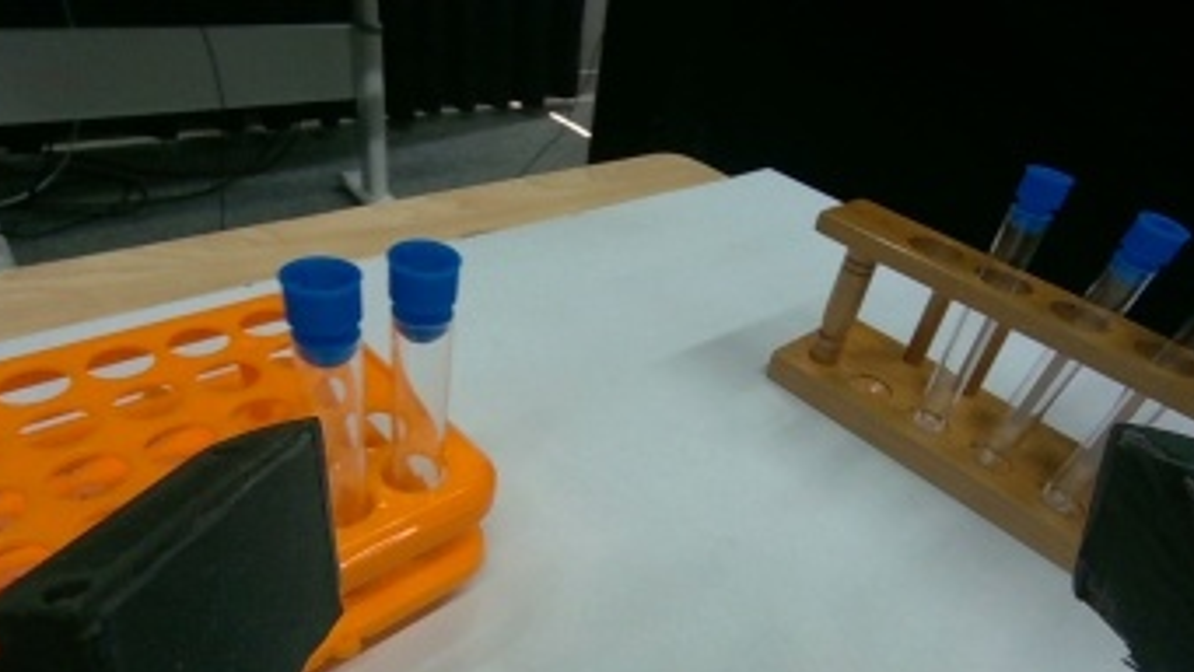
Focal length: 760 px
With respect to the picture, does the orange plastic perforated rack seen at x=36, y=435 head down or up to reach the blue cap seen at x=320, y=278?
up
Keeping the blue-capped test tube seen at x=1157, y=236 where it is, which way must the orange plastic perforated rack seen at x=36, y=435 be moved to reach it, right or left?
right
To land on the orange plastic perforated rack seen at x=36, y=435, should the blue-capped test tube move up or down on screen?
down
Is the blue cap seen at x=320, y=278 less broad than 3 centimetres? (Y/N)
Y.
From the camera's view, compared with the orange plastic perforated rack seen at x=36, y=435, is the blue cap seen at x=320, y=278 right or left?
right
